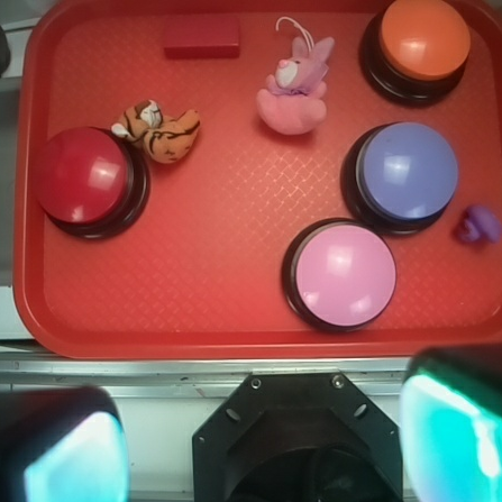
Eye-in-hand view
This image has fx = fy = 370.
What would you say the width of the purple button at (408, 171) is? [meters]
about 0.075 m

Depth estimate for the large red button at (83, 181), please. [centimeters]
about 26.5 cm

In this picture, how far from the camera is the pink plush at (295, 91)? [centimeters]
about 27.7 cm

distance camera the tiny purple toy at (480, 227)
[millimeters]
about 276 mm

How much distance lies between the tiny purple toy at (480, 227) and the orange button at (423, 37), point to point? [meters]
about 0.150 m

